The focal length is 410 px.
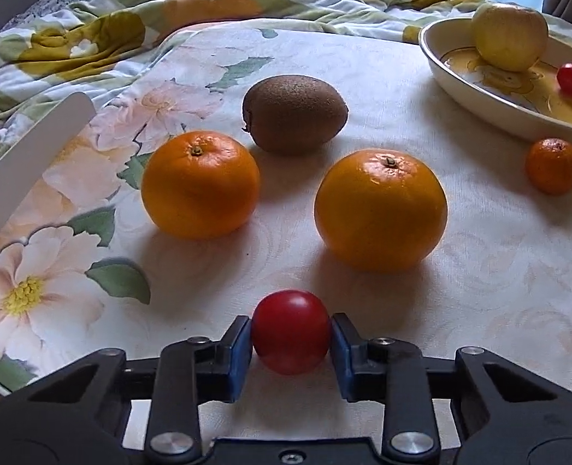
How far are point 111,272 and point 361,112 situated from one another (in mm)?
192

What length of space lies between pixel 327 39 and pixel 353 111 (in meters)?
0.140

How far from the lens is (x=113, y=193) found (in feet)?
0.760

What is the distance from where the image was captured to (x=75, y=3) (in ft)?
2.884

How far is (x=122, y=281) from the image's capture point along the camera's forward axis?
188 mm

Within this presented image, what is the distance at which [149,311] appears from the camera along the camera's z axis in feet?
0.579

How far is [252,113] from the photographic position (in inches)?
8.86

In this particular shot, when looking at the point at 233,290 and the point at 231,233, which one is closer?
the point at 233,290

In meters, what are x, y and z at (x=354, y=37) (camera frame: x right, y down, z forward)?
(0.068, -0.193, 0.368)

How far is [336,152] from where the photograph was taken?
0.796 ft

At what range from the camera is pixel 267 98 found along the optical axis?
0.223 m

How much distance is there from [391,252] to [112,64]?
2.884ft

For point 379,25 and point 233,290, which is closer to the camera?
point 233,290

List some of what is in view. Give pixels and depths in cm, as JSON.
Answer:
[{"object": "kiwi", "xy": [293, 114], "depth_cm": 22.2}, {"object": "red cherry tomato", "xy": [290, 331], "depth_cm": 13.4}]

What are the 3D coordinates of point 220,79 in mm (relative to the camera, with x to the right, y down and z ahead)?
(-54, -126, 317)

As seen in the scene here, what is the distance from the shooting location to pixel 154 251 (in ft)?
0.656

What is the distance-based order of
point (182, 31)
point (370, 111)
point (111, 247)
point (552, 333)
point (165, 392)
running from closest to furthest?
1. point (165, 392)
2. point (552, 333)
3. point (111, 247)
4. point (370, 111)
5. point (182, 31)

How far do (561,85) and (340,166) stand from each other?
263 mm
